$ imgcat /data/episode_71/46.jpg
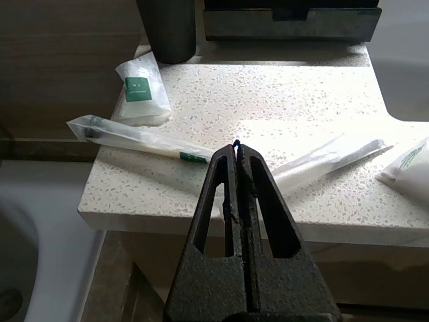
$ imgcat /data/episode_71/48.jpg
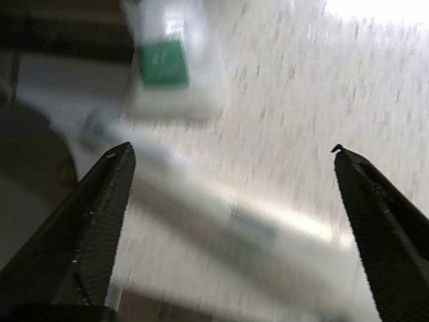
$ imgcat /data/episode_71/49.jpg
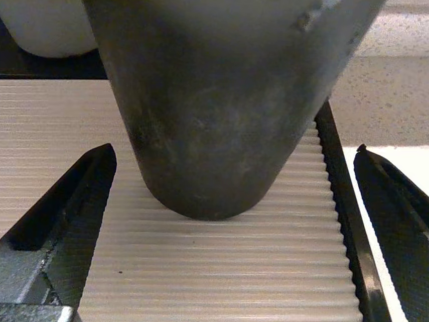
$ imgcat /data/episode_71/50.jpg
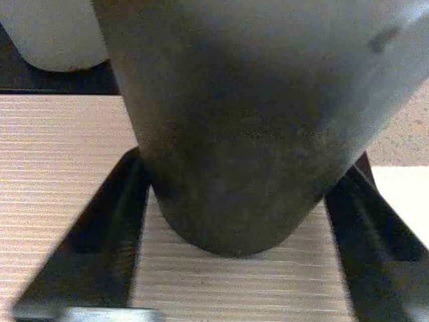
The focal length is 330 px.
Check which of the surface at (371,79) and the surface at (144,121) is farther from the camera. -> surface at (144,121)
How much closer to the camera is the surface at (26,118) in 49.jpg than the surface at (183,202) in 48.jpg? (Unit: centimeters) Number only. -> 4.0
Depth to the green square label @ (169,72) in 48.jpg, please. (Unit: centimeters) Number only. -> 18.9
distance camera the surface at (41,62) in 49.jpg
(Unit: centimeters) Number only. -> 19.4
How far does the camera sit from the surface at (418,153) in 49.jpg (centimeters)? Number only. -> 25.5
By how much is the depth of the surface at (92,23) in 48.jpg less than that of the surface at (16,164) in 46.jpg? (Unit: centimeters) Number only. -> 12.7
